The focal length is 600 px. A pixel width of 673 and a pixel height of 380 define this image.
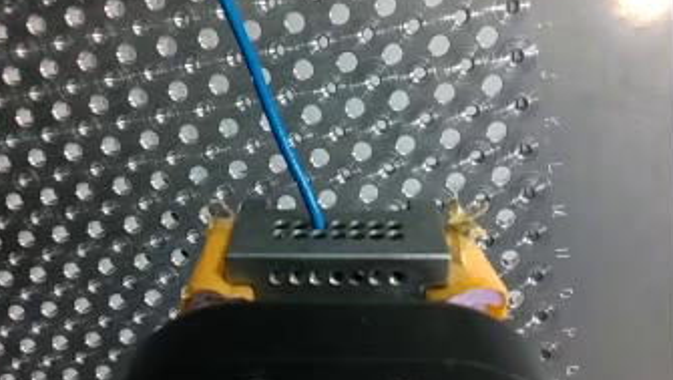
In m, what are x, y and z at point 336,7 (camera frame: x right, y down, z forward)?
(0.000, -0.087, 0.293)

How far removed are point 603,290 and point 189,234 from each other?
0.707ft

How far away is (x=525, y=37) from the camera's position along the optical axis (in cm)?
28.3

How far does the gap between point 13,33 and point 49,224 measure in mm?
97

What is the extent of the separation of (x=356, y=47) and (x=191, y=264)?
14.1 centimetres

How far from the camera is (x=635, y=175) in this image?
0.291m

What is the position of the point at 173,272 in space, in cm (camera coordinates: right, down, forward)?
(-8.7, 4.4, 32.3)

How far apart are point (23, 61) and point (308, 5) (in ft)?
0.462

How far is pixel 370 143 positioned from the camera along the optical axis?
0.307 meters

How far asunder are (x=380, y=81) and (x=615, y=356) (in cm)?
18.9

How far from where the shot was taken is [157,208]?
0.315 metres

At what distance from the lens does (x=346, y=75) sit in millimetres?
300

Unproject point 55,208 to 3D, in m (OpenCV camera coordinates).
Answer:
(-0.147, 0.010, 0.318)

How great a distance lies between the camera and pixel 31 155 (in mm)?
311

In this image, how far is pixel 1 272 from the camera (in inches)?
13.07

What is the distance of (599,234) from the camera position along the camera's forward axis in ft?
0.987

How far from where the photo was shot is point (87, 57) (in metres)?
0.295

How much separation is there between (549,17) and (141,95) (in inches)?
7.74
